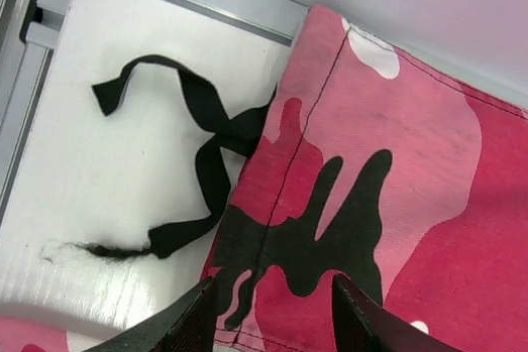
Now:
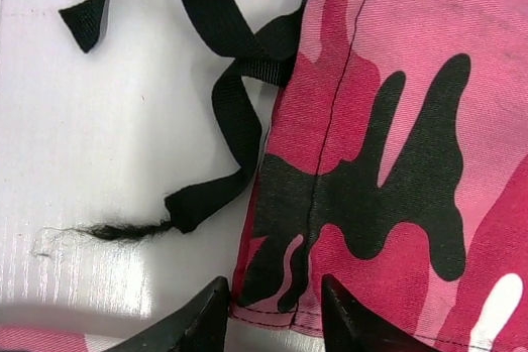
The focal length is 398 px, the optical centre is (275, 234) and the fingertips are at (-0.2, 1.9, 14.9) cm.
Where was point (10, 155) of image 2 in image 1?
[32, 184]
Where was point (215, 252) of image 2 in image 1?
[179, 278]
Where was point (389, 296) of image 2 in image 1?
[318, 329]
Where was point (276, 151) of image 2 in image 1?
[237, 204]
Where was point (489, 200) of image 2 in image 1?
[401, 260]
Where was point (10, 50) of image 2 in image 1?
[48, 108]
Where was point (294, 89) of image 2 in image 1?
[256, 160]
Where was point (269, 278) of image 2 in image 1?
[220, 300]
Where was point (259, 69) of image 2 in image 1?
[232, 143]
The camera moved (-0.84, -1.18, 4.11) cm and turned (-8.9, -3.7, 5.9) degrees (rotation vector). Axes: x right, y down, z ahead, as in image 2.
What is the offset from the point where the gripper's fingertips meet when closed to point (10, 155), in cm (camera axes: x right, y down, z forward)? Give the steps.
In image 1: (32, 184)
Lens distortion: small
With the camera's turn undone = (32, 184) rotated by (8.9, 3.7, -5.9) degrees = (53, 147)
Shift in x = 53 - 10 = 43 px
Pixels from centre = 53 - 275 = -222 px
Depth = (focal length * move right - pixels from centre * move ahead) / shift = (398 * (-0.84) - (-222) * 4.11) / 43 = (-334.32 - (-912.42)) / 43 = 578.1 / 43 = 13.4 cm
Right of the camera = (x - centre x) * depth / focal length = (10 - 275) * 13.4 / 398 = -8.9 cm
Down from the camera = (y - centre y) * depth / focal length = (155 - 234) * 13.4 / 398 = -2.7 cm
Offset = (right, down, depth) - fingertips = (-8.9, -2.7, 13.4) - (-0.2, 1.9, 14.9) = (-8.7, -4.6, -1.5) cm
Between the fingers? no
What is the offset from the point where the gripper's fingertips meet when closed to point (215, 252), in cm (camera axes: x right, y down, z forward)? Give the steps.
In image 1: (179, 278)
Lens distortion: small
With the camera's turn undone = (179, 278) rotated by (8.9, 3.7, -5.9) degrees = (208, 224)
Shift in y = 224 - 252 = -28 px
Pixels from centre = 224 - 234 = -10 px
Depth = (focal length * move down - pixels from centre * move ahead) / shift = (398 * (-1.18) - (-10) * 4.11) / (-28) = (-469.64 - (-41.1)) / (-28) = -428.54 / (-28) = 15.3 cm
Right of the camera = (x - centre x) * depth / focal length = (215 - 275) * 15.3 / 398 = -2.3 cm
Down from the camera = (y - centre y) * depth / focal length = (252 - 234) * 15.3 / 398 = 0.7 cm
Offset = (right, down, depth) - fingertips = (-2.3, 0.7, 15.3) - (-0.2, 1.9, 14.9) = (-2.1, -1.2, 0.4) cm
Between the fingers? maybe
